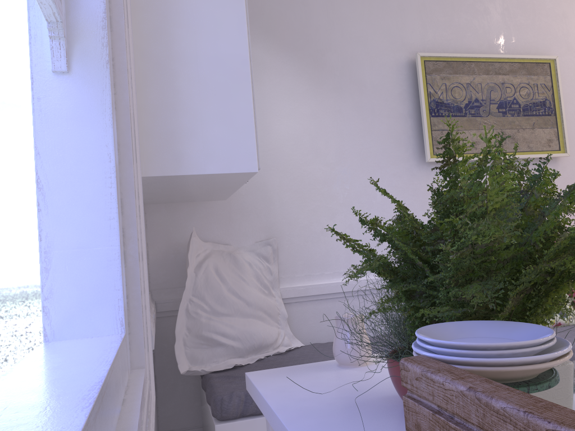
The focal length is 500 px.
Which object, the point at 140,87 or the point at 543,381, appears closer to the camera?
the point at 543,381

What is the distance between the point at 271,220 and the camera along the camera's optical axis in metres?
2.61

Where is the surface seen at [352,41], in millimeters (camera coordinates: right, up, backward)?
(369, 981, -2811)

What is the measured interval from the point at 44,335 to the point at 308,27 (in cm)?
218

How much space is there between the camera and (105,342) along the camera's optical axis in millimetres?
1089

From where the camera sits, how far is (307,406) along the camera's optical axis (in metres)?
1.13

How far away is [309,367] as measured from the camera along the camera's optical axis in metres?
1.49

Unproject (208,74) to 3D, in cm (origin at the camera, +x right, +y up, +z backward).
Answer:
(-26, 46, -162)

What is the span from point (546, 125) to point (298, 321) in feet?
6.27

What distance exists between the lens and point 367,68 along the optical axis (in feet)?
9.25

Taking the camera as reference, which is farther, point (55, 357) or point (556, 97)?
point (556, 97)

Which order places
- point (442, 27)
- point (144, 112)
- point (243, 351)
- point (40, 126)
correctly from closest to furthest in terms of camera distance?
point (40, 126) < point (144, 112) < point (243, 351) < point (442, 27)

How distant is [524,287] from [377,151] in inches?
86.7

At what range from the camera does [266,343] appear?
2.29m

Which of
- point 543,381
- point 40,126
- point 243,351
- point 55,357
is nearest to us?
point 543,381

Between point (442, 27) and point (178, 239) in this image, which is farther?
point (442, 27)

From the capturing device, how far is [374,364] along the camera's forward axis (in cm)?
146

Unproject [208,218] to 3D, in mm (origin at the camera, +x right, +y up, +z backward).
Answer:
(-403, -16, -2525)

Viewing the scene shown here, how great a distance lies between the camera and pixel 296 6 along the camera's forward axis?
274 centimetres

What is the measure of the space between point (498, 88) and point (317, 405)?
2476mm

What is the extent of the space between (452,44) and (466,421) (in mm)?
2942

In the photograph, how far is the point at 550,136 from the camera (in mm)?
3014

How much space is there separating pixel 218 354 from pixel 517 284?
1.72 m
